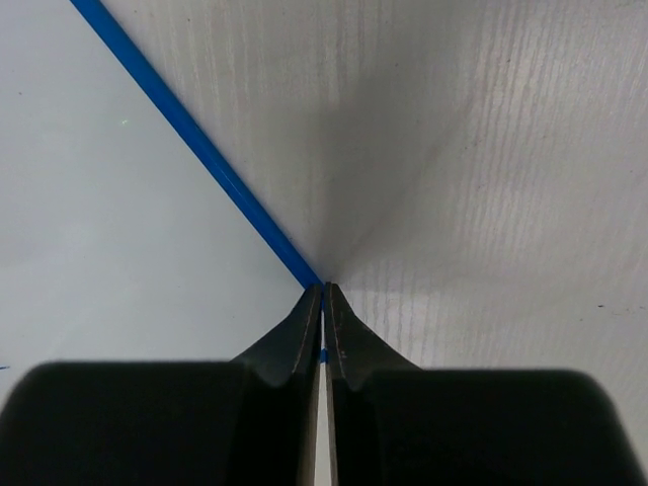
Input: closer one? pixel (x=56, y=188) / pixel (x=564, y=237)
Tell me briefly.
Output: Pixel (x=564, y=237) is nearer.
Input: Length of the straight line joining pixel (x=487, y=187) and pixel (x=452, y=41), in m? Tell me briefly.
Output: The distance is about 0.045 m.
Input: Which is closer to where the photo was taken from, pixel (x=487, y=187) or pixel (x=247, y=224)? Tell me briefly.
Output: Closer: pixel (x=487, y=187)
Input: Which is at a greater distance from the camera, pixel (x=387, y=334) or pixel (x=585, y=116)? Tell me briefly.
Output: I'd go with pixel (x=387, y=334).
